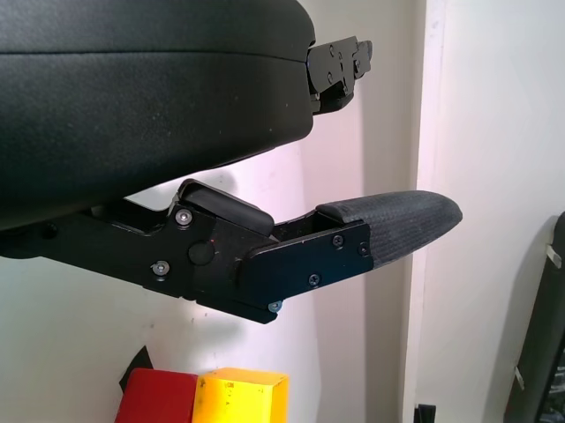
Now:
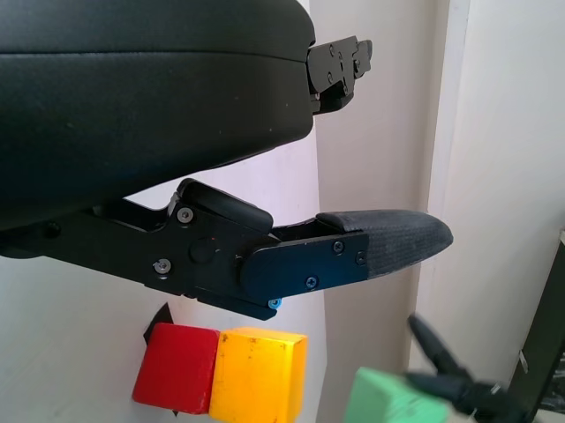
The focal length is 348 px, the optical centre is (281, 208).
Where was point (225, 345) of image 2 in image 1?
[203, 390]
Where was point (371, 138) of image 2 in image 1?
[356, 160]
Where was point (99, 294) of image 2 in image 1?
[70, 347]
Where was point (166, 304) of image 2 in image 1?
[144, 347]
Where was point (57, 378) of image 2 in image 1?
out of view
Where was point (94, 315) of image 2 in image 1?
[65, 368]
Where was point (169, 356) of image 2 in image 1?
[146, 404]
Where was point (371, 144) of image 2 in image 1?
[356, 166]
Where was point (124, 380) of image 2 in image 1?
out of view
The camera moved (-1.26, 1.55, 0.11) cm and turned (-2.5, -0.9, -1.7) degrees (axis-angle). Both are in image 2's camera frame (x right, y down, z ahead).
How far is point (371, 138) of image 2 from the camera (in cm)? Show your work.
In image 1: (356, 160)
Lens distortion: small
Without the rotation = (356, 160) rotated by (2.5, 0.9, 1.7) degrees = (364, 147)
Shift in y = 147 - 138 = 9 px, too small to triangulate
Depth ≈ 61.2 cm
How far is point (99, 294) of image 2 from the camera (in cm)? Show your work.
In image 1: (70, 347)
Lens distortion: small
Without the rotation = (70, 347) rotated by (2.5, 0.9, 1.7) degrees = (77, 322)
Shift in y = 322 - 294 = 28 px
Pixels from centre = 322 - 208 = 114 px
Depth = (focal length × move down - pixels from centre × move ahead) / shift = (348 × 1.55 - 114 × 0.11) / 28 = (539.4 - 12.54) / 28 = 526.86 / 28 = 18.8 cm
